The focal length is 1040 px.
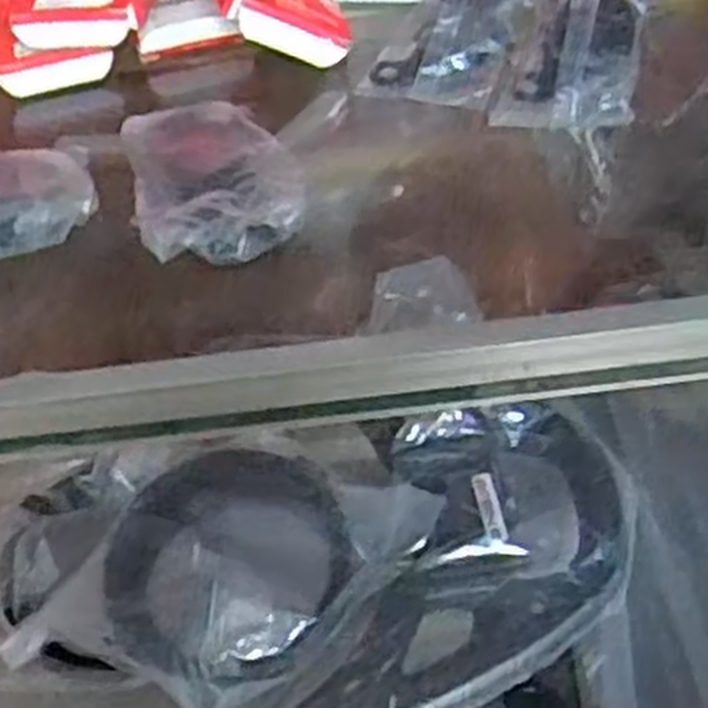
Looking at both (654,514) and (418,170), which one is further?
(418,170)

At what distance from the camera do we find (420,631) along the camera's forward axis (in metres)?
0.588

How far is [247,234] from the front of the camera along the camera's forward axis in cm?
38.9

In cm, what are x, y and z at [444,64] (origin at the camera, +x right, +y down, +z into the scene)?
(4.0, -12.7, 46.6)

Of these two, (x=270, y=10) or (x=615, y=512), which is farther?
(x=615, y=512)

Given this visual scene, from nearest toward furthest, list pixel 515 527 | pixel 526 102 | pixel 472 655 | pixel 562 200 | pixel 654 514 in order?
pixel 526 102 → pixel 472 655 → pixel 515 527 → pixel 654 514 → pixel 562 200

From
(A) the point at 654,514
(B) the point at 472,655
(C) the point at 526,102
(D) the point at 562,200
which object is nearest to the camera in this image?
(C) the point at 526,102

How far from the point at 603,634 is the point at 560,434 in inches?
4.96

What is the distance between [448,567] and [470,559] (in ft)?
0.044

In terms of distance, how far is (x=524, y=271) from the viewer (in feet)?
2.810

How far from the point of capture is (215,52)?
506 millimetres

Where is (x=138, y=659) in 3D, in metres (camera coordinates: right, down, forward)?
(-0.124, 0.175, 0.589)

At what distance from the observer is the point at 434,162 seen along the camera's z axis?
2.861 ft

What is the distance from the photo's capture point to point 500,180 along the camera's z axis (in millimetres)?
858

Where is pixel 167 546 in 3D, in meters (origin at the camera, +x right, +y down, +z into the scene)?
(-0.123, 0.126, 0.678)

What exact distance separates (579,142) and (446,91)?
0.388 m

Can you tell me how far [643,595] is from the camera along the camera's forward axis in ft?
2.157

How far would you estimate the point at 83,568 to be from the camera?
65.2 centimetres

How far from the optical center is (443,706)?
0.557 m

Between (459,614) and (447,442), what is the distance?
11.8cm

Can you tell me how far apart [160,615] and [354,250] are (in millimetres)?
385

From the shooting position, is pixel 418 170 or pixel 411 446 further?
pixel 418 170

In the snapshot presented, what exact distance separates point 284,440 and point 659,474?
261 mm
